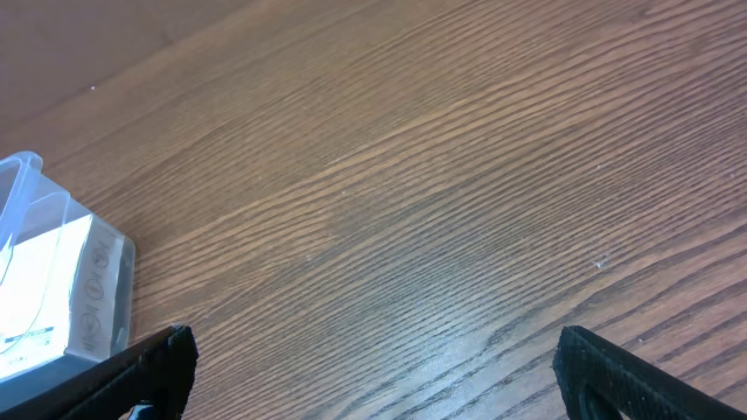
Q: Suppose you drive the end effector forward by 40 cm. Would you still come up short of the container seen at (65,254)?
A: No
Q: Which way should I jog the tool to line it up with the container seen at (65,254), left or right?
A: Left
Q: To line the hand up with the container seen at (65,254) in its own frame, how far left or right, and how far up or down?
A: Left 21.3 cm, down 6.7 cm
